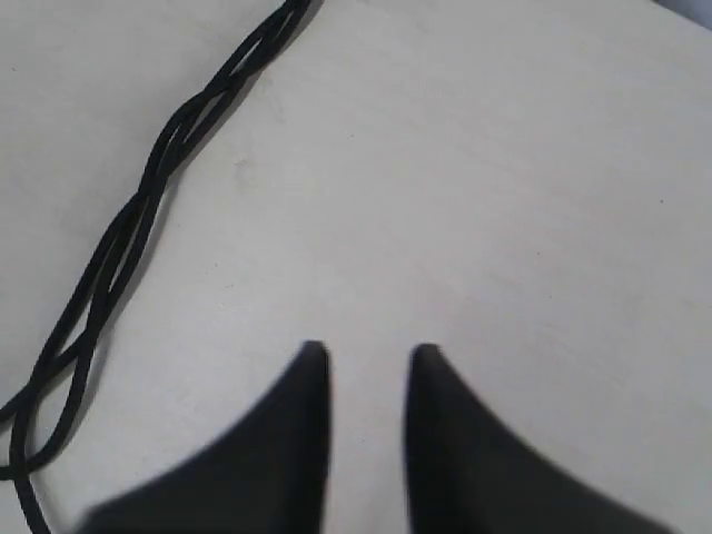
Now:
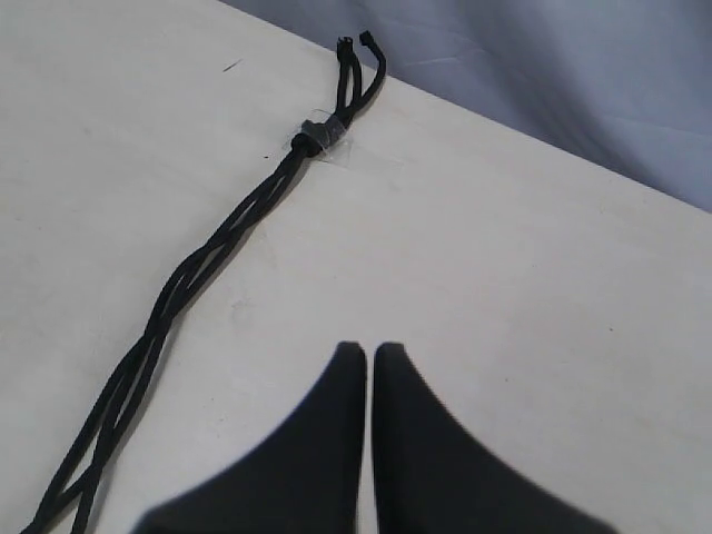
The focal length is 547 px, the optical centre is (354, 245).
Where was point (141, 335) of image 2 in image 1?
[135, 192]
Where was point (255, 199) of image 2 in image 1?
[259, 38]
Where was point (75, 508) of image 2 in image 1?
[71, 374]
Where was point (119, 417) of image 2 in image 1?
[113, 283]
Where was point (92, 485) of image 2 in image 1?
[87, 353]
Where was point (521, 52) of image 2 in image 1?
out of view
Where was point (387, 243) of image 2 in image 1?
[415, 95]
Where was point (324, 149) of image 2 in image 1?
out of view
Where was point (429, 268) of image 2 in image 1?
[463, 126]
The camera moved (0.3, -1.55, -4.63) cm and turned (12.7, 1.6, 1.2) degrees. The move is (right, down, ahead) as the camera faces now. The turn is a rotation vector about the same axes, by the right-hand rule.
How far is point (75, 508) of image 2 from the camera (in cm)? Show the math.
Match in image 1: (71, 374)
Lens distortion: small
With the camera's turn undone = (71, 374) rotated by (-12.7, -1.6, -1.2) degrees = (31, 522)
Parallax in x = 31 - 75 = -44 px
Pixels from centre = 31 - 354 = -323 px
Depth = (focal length × move right - pixels from centre × move ahead) / parallax = (547 × 0.3 - (-323) × (-4.63)) / (-44) = (164.1 - 1495.49) / (-44) = -1331.39 / (-44) = 30.3 cm
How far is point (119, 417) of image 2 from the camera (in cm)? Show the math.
Match in image 1: (113, 283)
Lens distortion: small
With the camera's turn undone = (113, 283) rotated by (-12.7, -1.6, -1.2) degrees = (86, 416)
Parallax in x = 86 - 119 = -33 px
Pixels from centre = 86 - 354 = -268 px
Depth = (focal length × move right - pixels from centre × move ahead) / parallax = (547 × 0.3 - (-268) × (-4.63)) / (-33) = (164.1 - 1240.84) / (-33) = -1076.74 / (-33) = 32.6 cm
